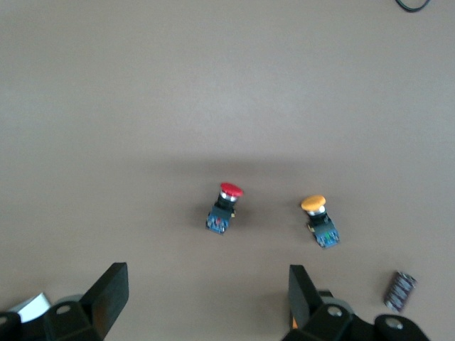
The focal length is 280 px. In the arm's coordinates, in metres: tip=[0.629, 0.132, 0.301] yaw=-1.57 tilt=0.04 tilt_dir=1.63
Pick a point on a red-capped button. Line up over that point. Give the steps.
Red-capped button: pixel (231, 190)
Where the gripper would land: (228, 188)
Error right in the image ≈ 0.005 m
Error up in the image ≈ -0.003 m
Image right, in the arm's axes = (cos(yaw), sin(yaw)) = (cos(-1.57), sin(-1.57)) = (0.001, -1.000)
Image up, in the arm's axes = (-sin(yaw), cos(yaw)) = (1.000, 0.001)
Move = error right × image right + error up × image up = 0.005 × (0.001, -1.000) + (-0.003) × (1.000, 0.001) = (-0.003, -0.005) m
Target = tip + move = (0.629, 0.132) + (-0.003, -0.005) = (0.626, 0.127) m
Distance to move = √((-0.003)² + (-0.005)²) = 0.006 m
Lined up before the move (within 0.02 m)? 0.006 < 0.02, so yes
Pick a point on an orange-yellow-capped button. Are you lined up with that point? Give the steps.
Orange-yellow-capped button: pixel (311, 204)
Where the gripper would land: (228, 188)
Error right in the image ≈ 0.133 m
Error up in the image ≈ -0.027 m
Image right, in the arm's axes = (cos(yaw), sin(yaw)) = (cos(-1.57), sin(-1.57)) = (0.001, -1.000)
Image up, in the arm's axes = (-sin(yaw), cos(yaw)) = (1.000, 0.001)
Move = error right × image right + error up × image up = 0.133 × (0.001, -1.000) + (-0.027) × (1.000, 0.001) = (-0.027, -0.133) m
Target = tip + move = (0.629, 0.132) + (-0.027, -0.133) = (0.602, -0.001) m
Distance to move = √((-0.027)² + (-0.133)²) = 0.136 m
Lined up (within 0.02 m)? 0.136 ≥ 0.02, so no
